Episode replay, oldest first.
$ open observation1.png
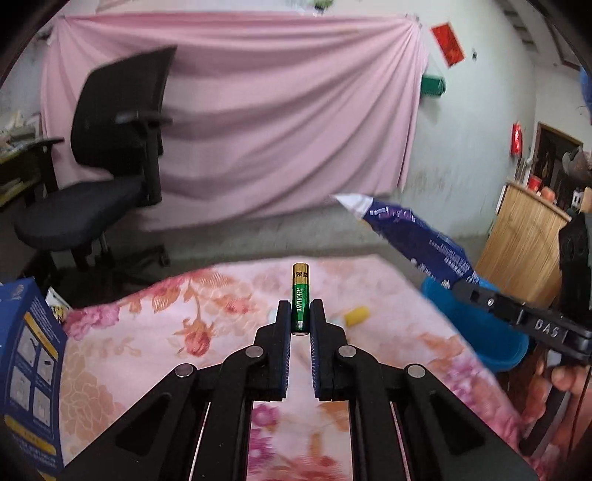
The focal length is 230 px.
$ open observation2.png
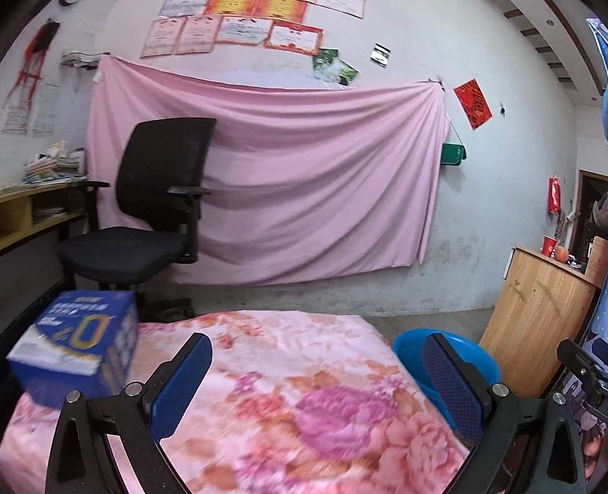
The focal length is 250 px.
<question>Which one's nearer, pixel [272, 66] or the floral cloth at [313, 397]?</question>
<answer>floral cloth at [313, 397]</answer>
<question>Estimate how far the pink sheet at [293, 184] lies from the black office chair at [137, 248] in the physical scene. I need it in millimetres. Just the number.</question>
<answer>714</answer>
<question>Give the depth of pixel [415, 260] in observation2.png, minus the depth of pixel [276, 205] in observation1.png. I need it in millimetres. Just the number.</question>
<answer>450</answer>
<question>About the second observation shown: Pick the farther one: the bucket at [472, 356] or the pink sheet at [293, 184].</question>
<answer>pink sheet</answer>
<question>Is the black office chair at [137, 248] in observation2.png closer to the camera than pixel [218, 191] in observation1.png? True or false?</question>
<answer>true</answer>
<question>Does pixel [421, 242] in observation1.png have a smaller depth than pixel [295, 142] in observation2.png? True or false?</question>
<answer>true</answer>
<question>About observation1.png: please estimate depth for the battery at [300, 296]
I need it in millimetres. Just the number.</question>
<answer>115</answer>
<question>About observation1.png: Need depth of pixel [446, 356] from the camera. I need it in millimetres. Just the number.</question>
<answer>161</answer>
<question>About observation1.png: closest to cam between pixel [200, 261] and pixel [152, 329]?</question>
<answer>pixel [152, 329]</answer>
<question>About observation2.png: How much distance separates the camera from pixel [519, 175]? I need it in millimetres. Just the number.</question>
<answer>1481</answer>
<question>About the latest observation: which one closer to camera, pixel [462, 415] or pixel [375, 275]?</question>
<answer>pixel [462, 415]</answer>
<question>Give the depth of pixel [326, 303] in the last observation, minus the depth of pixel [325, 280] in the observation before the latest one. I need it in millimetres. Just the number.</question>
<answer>1142</answer>
